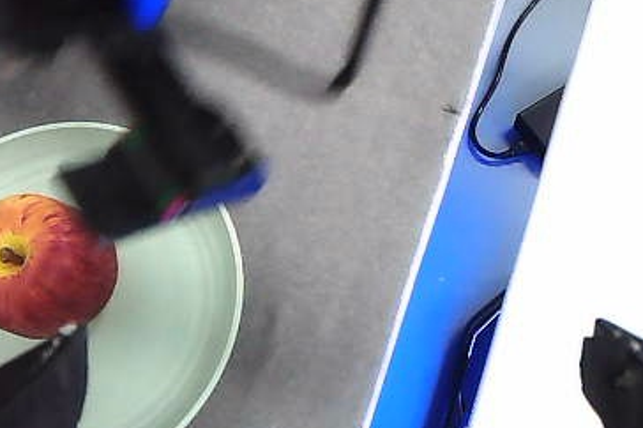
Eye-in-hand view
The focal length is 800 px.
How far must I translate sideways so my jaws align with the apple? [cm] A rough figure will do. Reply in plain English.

For the apple: 14 centimetres to the left.

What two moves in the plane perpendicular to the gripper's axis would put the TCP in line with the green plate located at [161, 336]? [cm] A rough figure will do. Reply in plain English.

Move the gripper 9 centimetres to the left and 15 centimetres down.

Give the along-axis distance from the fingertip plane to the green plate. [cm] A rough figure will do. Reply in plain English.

26 centimetres ahead.

